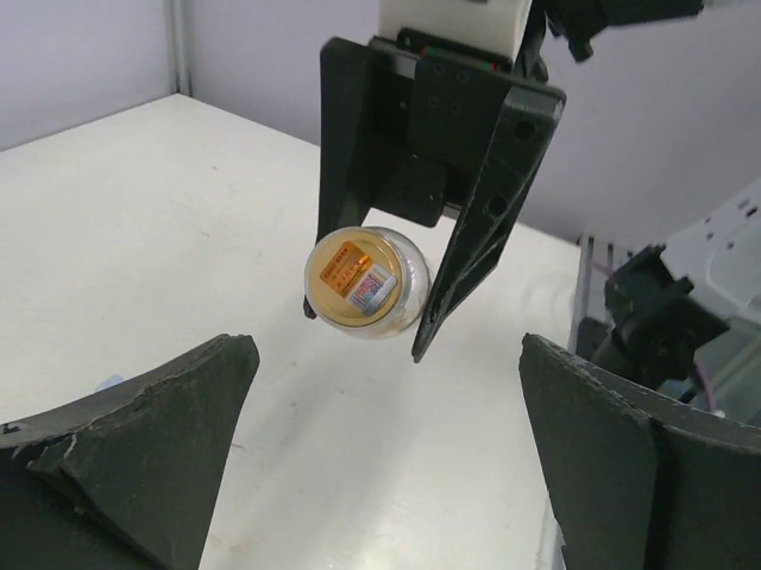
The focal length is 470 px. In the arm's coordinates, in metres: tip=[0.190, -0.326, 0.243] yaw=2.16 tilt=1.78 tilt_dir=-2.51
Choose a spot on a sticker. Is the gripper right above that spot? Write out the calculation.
Sticker: pixel (350, 264)
Where the gripper would land: below the image
Gap right in the image ≈ -0.013 m
Gap up in the image ≈ 0.038 m
Image right, in the arm's axes = (cos(yaw), sin(yaw)) = (cos(2.16), sin(2.16)) = (-0.556, 0.831)
Image up, in the arm's axes = (-sin(yaw), cos(yaw)) = (-0.831, -0.556)
Move = gap right × image right + gap up × image up = -0.013 × (-0.556, 0.831) + 0.038 × (-0.831, -0.556) = (-0.024, -0.032) m
New position = tip + move = (0.190, -0.326) + (-0.024, -0.032) = (0.166, -0.358) m
Length of the move = √((-0.024)² + (-0.032)²) = 0.040 m
Lined up (within 0.02 m)? 0.040 ≥ 0.02, so no
